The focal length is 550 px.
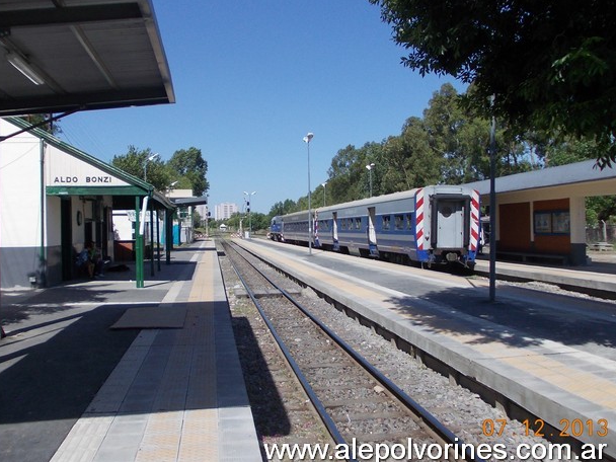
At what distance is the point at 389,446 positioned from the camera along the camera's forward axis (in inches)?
204

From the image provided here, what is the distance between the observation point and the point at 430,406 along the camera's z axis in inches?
247

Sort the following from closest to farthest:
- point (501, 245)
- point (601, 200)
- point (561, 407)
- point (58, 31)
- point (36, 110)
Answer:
point (561, 407)
point (58, 31)
point (36, 110)
point (501, 245)
point (601, 200)

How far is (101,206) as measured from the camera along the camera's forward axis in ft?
72.5

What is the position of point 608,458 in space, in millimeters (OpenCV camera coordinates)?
(2409, 1825, 4475)

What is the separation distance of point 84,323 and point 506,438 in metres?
7.55

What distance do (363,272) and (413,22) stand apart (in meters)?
13.5

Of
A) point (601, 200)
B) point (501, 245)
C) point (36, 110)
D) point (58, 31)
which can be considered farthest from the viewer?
point (601, 200)

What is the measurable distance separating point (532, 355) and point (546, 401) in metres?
1.92

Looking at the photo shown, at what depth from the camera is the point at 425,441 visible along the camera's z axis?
528 cm

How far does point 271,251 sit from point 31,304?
27.6 m

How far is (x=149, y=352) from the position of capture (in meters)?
7.86

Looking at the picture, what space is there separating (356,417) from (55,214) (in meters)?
13.0

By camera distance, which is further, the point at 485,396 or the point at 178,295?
the point at 178,295

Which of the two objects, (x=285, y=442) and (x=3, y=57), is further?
(x=3, y=57)

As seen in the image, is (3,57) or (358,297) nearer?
(3,57)

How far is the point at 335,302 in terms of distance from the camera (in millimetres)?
14101

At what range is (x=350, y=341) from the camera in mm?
9985

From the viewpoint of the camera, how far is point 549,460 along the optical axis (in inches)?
189

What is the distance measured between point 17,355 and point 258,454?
4906 millimetres

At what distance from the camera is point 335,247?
3732 cm

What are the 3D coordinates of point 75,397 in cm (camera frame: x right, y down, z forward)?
(-251, 180, 585)

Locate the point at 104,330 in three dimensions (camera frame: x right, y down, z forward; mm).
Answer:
(-3497, 1718, 9344)
